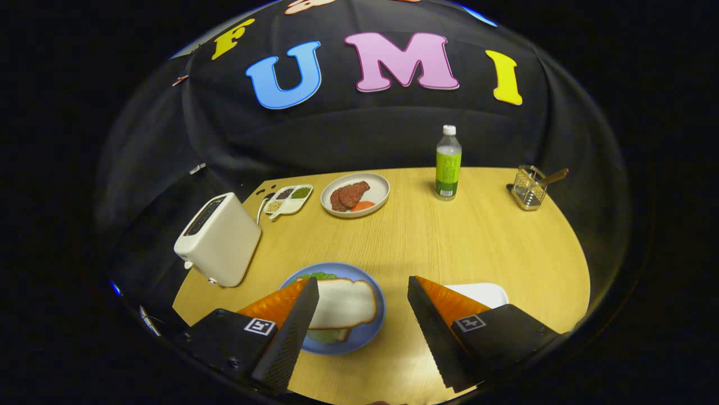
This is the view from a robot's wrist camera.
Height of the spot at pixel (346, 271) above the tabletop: 2 centimetres
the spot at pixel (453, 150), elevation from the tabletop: 16 centimetres
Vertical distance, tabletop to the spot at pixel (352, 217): 0 centimetres
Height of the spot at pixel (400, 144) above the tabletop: 9 centimetres
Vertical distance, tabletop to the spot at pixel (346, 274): 2 centimetres
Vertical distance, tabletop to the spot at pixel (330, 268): 2 centimetres
